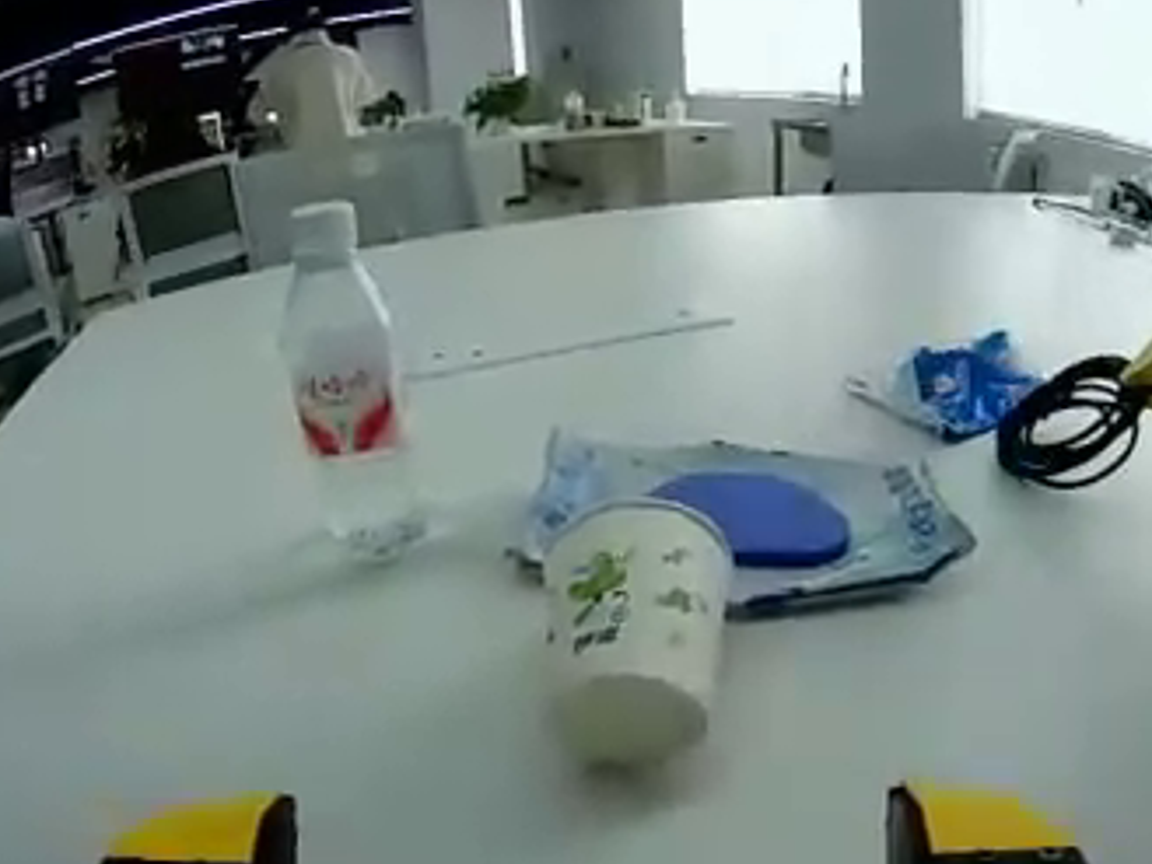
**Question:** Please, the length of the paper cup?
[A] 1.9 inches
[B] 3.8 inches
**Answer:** B

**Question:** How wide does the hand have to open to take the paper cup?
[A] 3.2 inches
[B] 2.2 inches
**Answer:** B

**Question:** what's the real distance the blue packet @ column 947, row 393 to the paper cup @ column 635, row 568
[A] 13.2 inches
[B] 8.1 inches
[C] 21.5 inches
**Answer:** A

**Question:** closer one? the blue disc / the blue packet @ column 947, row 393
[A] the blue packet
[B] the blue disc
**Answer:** B

